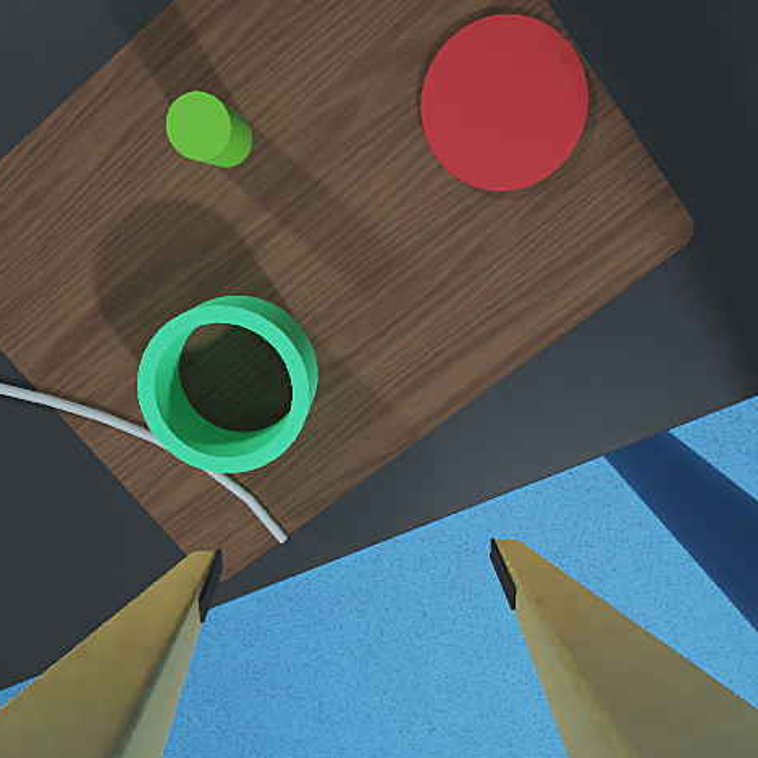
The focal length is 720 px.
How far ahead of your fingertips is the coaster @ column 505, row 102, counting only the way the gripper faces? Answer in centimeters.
I'd say 27.0 centimeters.
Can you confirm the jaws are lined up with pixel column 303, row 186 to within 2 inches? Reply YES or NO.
NO
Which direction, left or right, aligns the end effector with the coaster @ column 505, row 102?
I'd say right.
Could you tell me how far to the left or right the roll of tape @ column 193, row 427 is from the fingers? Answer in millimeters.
Close to 93 millimeters to the left.
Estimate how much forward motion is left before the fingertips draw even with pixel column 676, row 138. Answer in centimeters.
I'd say 26.9 centimeters.
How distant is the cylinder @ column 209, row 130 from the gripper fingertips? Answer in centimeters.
26.1 centimeters away.
